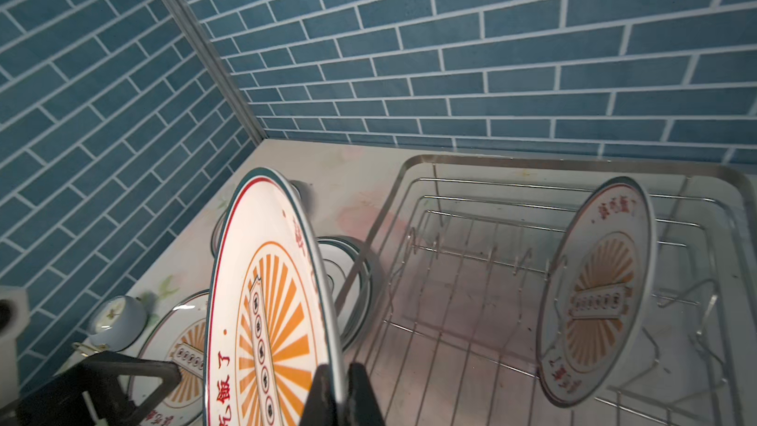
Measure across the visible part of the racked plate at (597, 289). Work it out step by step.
True size ~ 17.4 cm
Opposite edges: (565, 407), (628, 178)
Apparent size = sqrt((628 - 565)**2 + (407 - 178)**2) = 238 px
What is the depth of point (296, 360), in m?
0.127
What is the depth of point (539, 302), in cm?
36.0
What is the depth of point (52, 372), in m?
0.622
